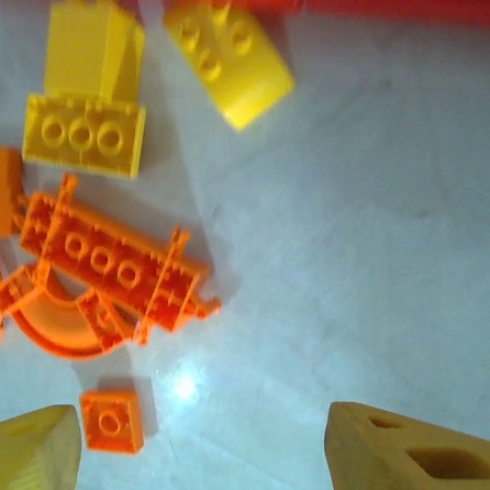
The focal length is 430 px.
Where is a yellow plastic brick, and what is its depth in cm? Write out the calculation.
Location: (242, 71)
Endpoints: (198, 74), (262, 32)
Span in the image = √((262 − 198)² + (74 − 32)²) = 77 px
Physical span ≈ 3.0 cm
Depth = focal length × physical span / span in the image = 430 × 3.0 / 77 = 16.8 cm
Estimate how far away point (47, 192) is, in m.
0.24
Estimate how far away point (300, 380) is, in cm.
20.4
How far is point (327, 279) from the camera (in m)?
0.19
